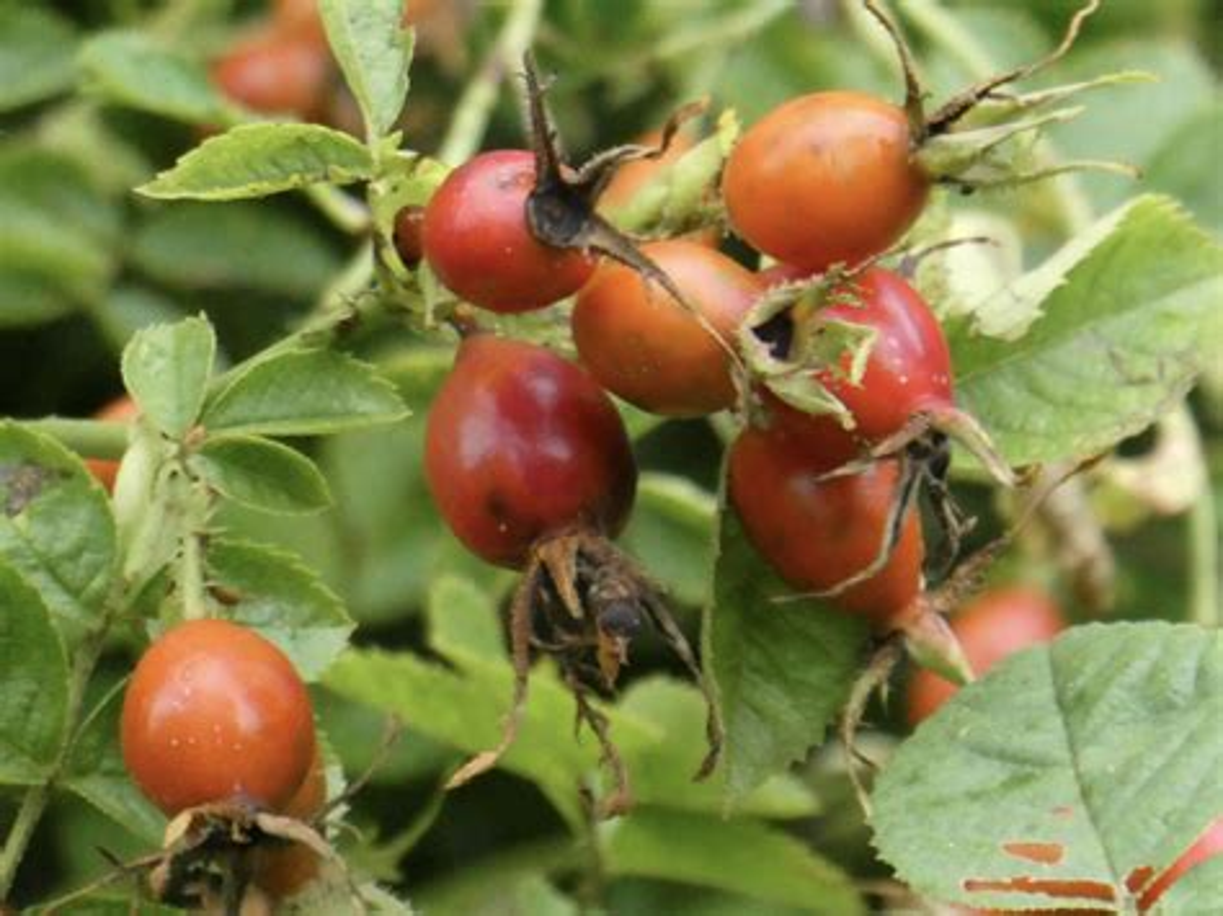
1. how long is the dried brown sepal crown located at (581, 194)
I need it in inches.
1.0 inches
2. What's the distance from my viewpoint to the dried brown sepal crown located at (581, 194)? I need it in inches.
9.4 inches
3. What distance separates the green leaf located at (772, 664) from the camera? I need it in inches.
10.3 inches
